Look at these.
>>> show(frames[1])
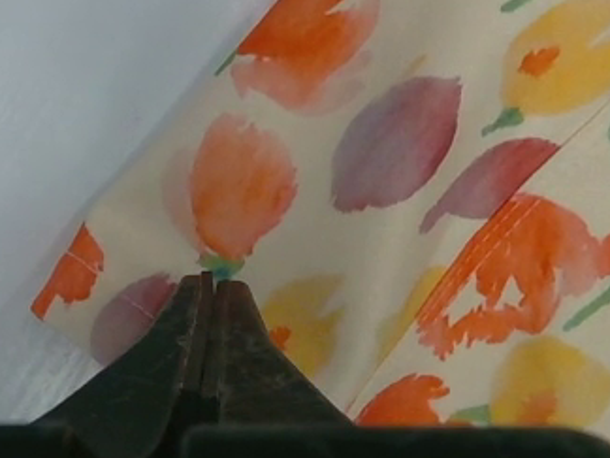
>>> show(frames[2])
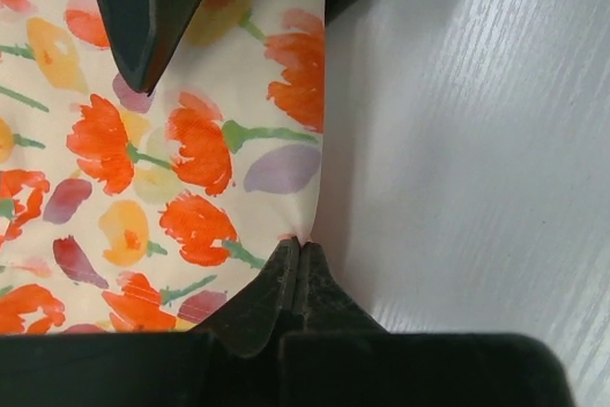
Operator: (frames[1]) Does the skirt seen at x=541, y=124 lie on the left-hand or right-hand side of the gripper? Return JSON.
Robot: {"answer": "right"}
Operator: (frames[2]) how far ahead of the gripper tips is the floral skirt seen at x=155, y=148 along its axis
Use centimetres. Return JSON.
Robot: {"answer_cm": 4.7}
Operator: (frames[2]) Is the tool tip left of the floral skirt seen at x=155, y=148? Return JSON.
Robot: {"answer": false}
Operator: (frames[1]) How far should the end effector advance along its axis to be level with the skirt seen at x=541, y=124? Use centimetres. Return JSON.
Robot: {"answer_cm": 2.8}
